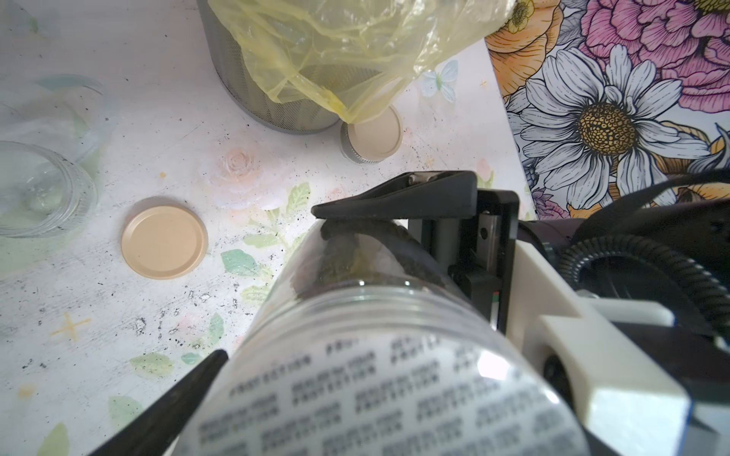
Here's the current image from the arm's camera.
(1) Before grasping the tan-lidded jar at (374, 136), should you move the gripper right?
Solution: Yep.
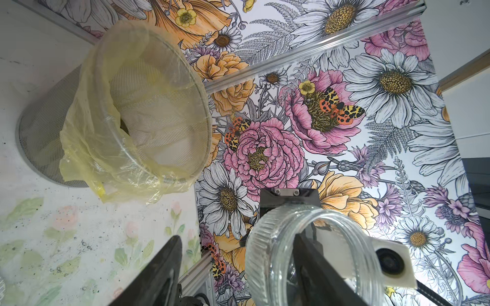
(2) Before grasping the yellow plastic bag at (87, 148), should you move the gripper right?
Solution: Nope.
